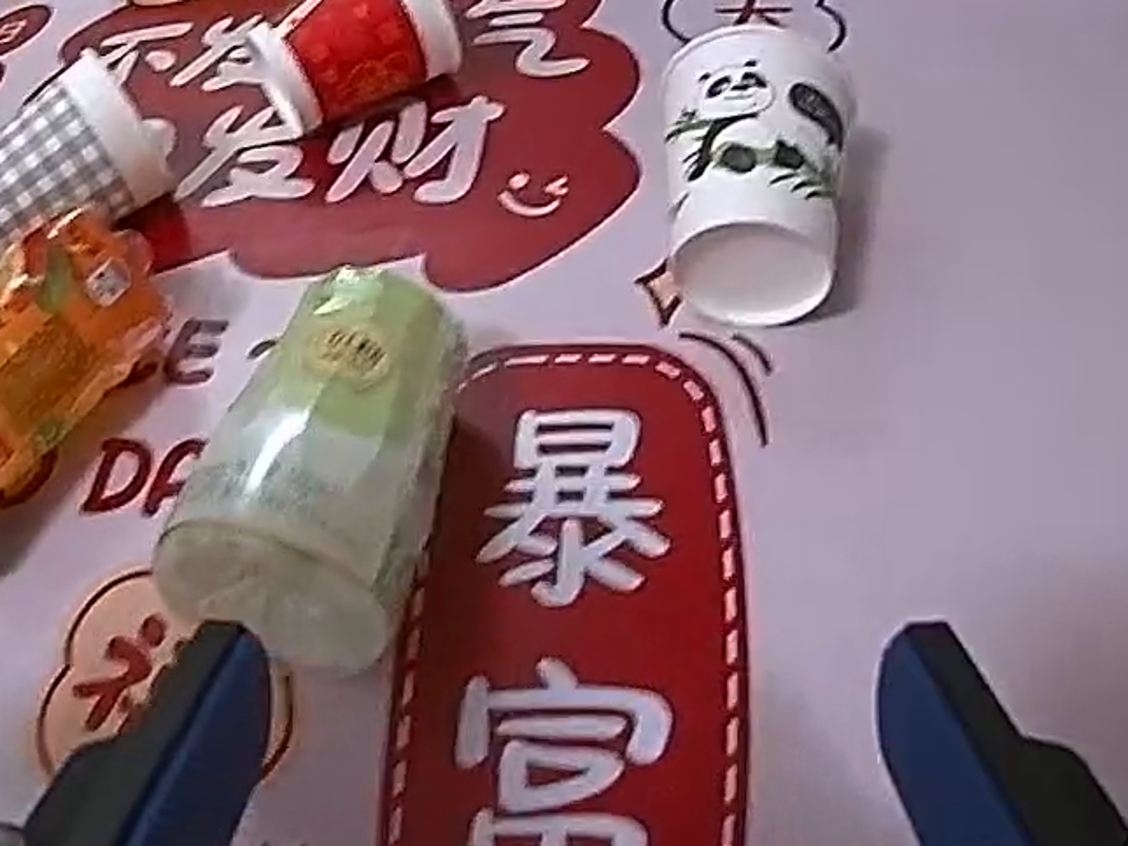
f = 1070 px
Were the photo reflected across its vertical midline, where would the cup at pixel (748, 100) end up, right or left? left
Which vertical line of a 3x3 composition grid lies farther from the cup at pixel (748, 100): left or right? left
